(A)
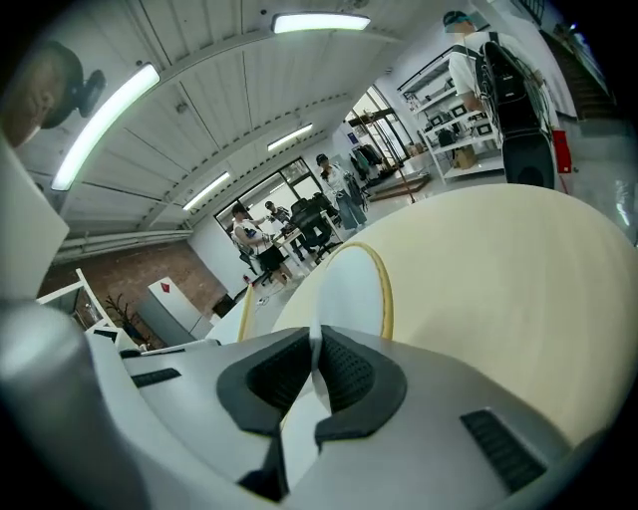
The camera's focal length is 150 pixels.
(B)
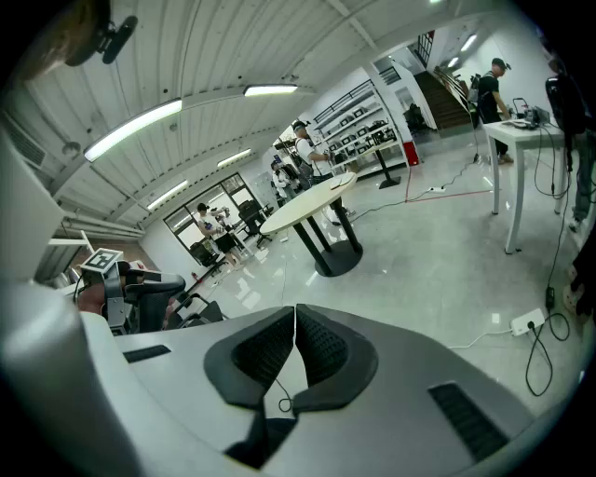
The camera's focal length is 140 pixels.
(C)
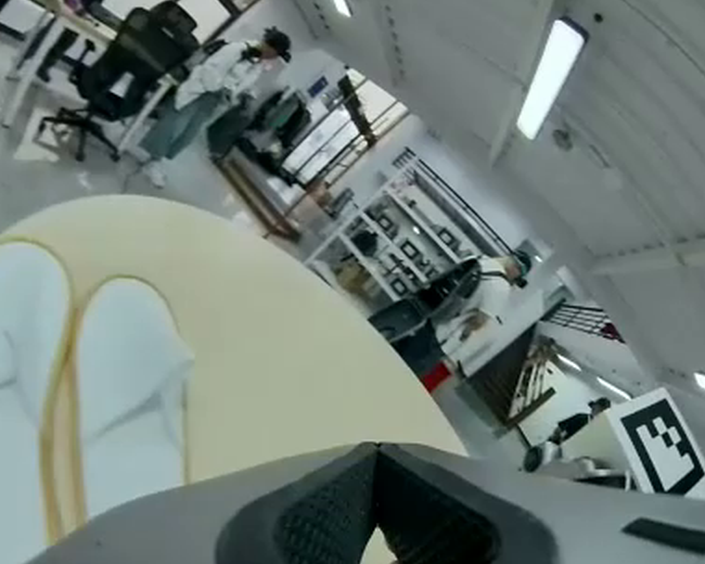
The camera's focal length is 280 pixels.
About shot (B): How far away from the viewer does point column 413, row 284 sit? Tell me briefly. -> Maybe 2.6 feet.
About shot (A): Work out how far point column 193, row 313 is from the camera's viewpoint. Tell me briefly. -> Close to 6.5 feet.
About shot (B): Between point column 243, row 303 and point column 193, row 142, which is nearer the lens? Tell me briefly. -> Should be point column 243, row 303.
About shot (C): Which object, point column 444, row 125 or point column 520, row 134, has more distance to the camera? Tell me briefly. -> That would be point column 444, row 125.
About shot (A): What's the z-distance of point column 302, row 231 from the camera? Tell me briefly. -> Its depth is about 8.4 feet.
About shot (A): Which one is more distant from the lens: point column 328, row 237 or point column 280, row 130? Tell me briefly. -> The farther one is point column 280, row 130.
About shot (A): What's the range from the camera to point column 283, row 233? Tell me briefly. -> Depth: 8.9 feet.
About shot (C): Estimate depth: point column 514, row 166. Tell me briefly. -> The camera is 10.9 feet from point column 514, row 166.
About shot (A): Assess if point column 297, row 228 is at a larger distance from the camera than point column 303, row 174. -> no
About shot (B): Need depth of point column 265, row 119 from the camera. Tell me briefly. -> About 11.6 feet from the camera.
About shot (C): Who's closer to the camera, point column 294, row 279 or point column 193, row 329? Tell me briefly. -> Point column 193, row 329, it seems.
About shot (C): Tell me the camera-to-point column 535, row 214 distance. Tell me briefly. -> 11.0 feet, roughly.
